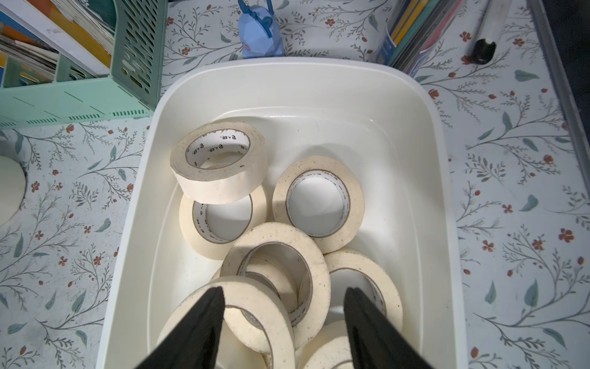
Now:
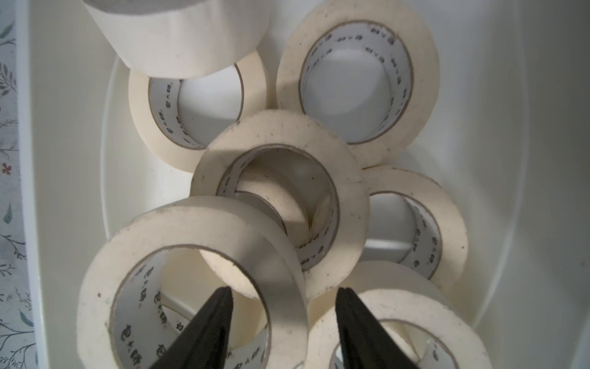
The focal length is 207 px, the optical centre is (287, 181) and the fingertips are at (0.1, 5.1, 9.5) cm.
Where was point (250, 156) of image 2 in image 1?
[257, 248]
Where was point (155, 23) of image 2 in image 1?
[212, 184]
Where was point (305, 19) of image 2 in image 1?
[288, 168]
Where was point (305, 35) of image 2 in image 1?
[288, 176]
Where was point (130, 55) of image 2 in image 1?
[193, 194]
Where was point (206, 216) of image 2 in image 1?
[237, 287]
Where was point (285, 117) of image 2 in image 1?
[278, 226]
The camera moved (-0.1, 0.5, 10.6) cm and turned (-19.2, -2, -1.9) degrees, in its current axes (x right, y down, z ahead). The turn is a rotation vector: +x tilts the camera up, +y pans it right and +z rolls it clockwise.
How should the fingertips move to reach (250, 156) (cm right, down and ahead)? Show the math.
In image 1: (257, 248)
Lens distortion: small, but non-square pixels can throw off triangulation
Estimated depth ~ 15.0 cm
Right of the camera = (x - centre x) * depth / focal length = (250 - 287) * 15.0 / 207 = -2.7 cm
Down from the camera = (y - centre y) * depth / focal length = (156 - 181) * 15.0 / 207 = -1.8 cm
From the fingertips = (right, down, depth) - fingertips = (-2.7, -1.8, 15.0) - (0.1, 5.1, 9.5) = (-2.8, -6.9, 5.5) cm
If I closed now, would that point be between the fingertips? no
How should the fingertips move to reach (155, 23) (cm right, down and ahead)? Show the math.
In image 1: (212, 184)
Lens distortion: small, but non-square pixels can throw off triangulation
Estimated depth ~ 12.1 cm
Right of the camera ~ -7.8 cm
Down from the camera ~ -8.7 cm
From the fingertips = (right, down, depth) - fingertips = (-7.8, -8.7, 12.1) - (0.1, 5.1, 9.5) = (-7.9, -13.8, 2.6) cm
If I closed now, would that point be between the fingertips? no
